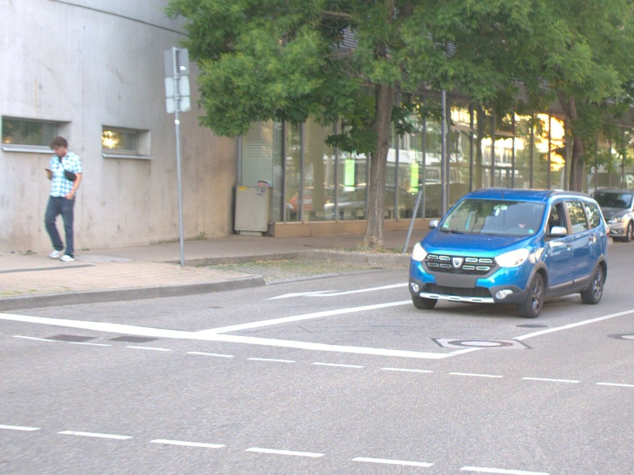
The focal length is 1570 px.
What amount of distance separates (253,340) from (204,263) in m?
9.65

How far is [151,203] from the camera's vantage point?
2928cm

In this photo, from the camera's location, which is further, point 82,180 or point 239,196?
point 239,196

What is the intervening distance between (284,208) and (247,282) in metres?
11.9

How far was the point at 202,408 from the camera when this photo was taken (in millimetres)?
12195

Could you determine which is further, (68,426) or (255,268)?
(255,268)

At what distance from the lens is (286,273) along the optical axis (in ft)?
90.5

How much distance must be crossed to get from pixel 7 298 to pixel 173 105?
10949mm

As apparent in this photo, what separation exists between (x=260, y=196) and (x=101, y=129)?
878cm

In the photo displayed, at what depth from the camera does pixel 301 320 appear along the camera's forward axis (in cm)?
1984

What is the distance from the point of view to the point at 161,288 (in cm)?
2250

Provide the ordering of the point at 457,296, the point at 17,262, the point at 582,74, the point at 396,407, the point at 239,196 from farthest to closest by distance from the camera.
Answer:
the point at 239,196
the point at 582,74
the point at 17,262
the point at 457,296
the point at 396,407

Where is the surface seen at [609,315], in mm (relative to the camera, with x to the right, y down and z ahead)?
(4195, 1104, 22454)

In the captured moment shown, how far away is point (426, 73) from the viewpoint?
90.5 feet

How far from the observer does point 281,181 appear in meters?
36.2

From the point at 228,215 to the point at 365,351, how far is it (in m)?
17.3

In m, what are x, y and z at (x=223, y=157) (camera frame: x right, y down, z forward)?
(-1.98, -1.68, 33.25)

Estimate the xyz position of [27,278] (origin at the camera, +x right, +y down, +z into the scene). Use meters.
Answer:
(-4.08, 0.57, 22.18)

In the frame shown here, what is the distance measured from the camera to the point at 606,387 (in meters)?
14.3

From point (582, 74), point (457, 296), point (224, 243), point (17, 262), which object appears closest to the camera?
point (457, 296)

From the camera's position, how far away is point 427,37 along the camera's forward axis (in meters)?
27.0

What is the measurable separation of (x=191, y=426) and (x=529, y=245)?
10242 millimetres

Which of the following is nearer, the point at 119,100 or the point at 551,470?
the point at 551,470
